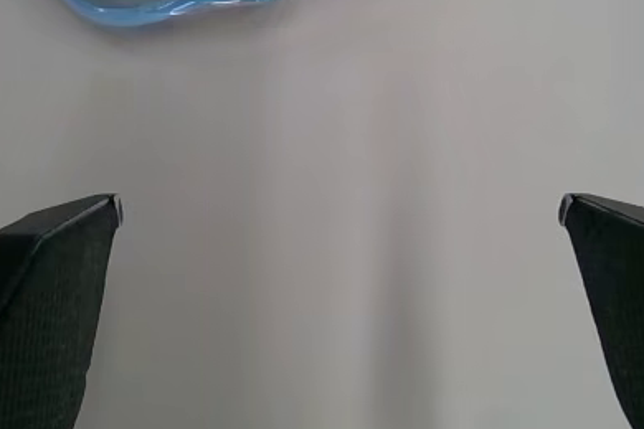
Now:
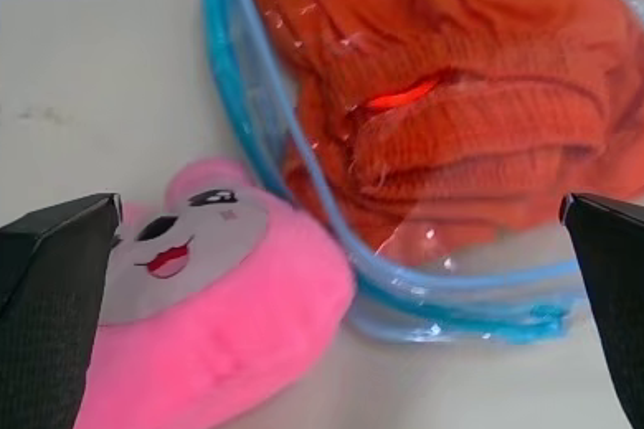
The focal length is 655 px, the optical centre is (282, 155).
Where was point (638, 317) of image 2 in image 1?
on the gripper
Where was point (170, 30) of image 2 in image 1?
out of view
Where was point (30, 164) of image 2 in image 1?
out of view
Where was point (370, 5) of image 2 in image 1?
out of view
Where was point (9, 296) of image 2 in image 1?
on the gripper
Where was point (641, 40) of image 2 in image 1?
out of view
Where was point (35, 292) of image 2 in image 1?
on the gripper
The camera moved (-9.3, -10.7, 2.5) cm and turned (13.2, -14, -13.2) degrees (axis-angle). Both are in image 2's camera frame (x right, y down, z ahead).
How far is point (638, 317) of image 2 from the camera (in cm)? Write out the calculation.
Same point in image 1: it moves with the camera, so can't triangulate
Estimated depth ≈ 8.0 cm
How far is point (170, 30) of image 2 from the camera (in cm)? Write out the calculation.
Same point in image 1: out of view, so can't triangulate
Estimated depth ≈ 31.2 cm
